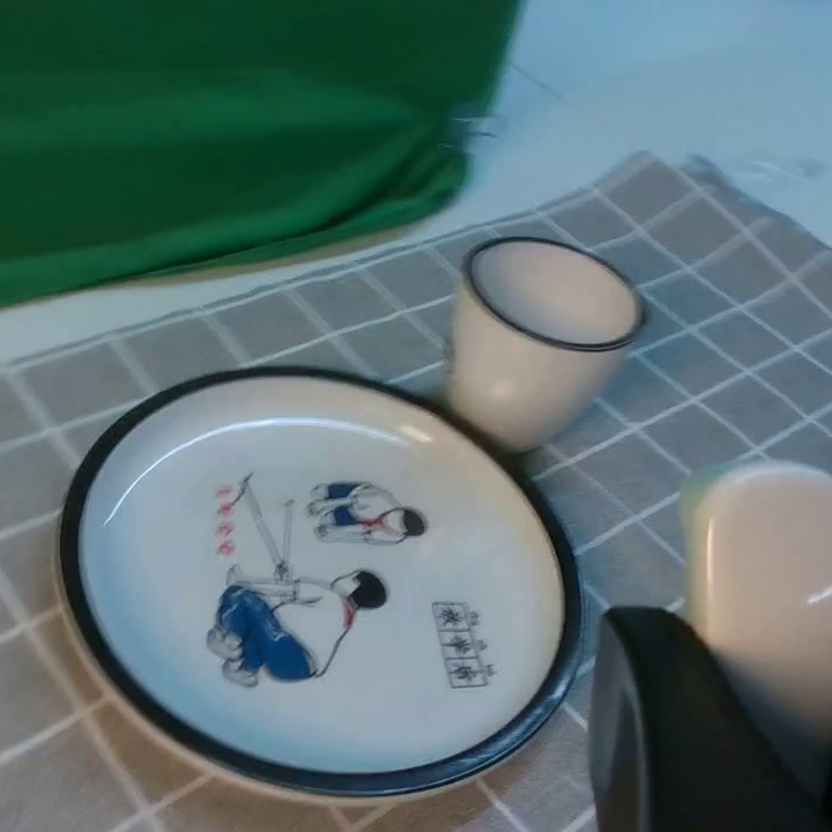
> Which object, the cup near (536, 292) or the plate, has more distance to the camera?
cup
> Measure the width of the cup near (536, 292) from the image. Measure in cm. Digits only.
7.3
